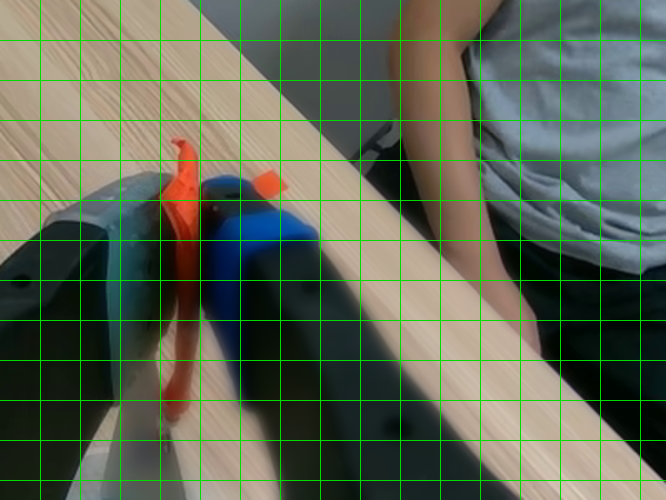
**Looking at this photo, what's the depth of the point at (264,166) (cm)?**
53.6 centimetres.

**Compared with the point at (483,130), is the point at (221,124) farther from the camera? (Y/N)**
N.

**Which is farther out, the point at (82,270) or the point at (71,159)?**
The point at (71,159).

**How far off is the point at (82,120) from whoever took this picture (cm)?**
49.6 centimetres.

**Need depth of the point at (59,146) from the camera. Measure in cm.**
47.8 centimetres.

